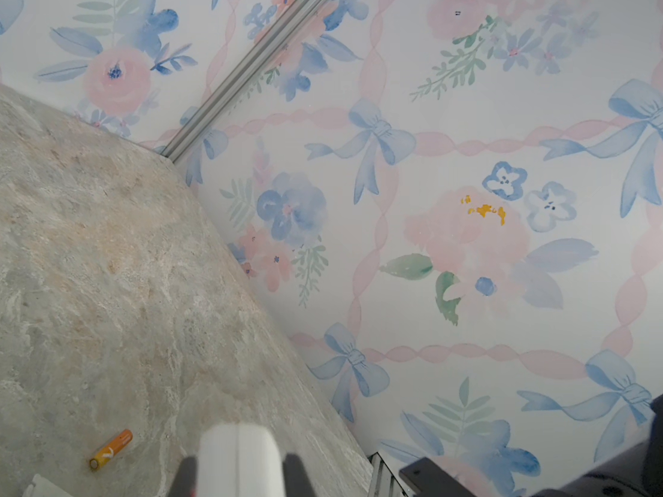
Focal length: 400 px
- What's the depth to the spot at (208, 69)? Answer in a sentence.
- The spot at (208, 69) has a depth from the camera of 0.779 metres.
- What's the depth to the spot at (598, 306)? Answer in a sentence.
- The spot at (598, 306) has a depth from the camera of 0.739 metres.
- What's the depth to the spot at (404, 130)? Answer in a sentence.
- The spot at (404, 130) has a depth from the camera of 0.803 metres.
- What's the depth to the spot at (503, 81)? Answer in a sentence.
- The spot at (503, 81) has a depth from the camera of 0.775 metres.
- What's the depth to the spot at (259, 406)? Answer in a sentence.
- The spot at (259, 406) has a depth from the camera of 0.528 metres.
